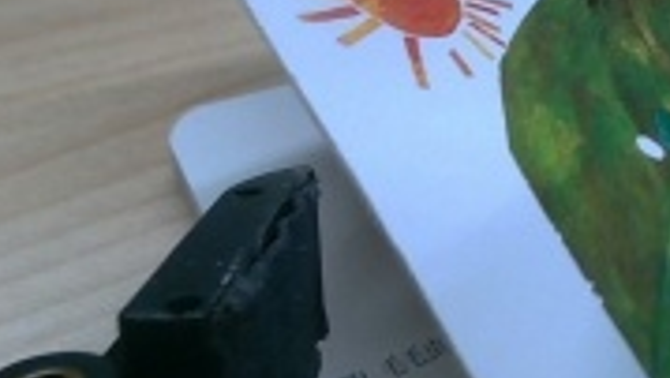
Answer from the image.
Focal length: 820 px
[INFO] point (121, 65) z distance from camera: 193mm
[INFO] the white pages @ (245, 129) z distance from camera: 184mm
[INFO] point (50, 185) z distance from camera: 172mm
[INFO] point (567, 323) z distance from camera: 92mm
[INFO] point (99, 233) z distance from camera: 166mm
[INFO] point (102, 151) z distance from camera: 178mm
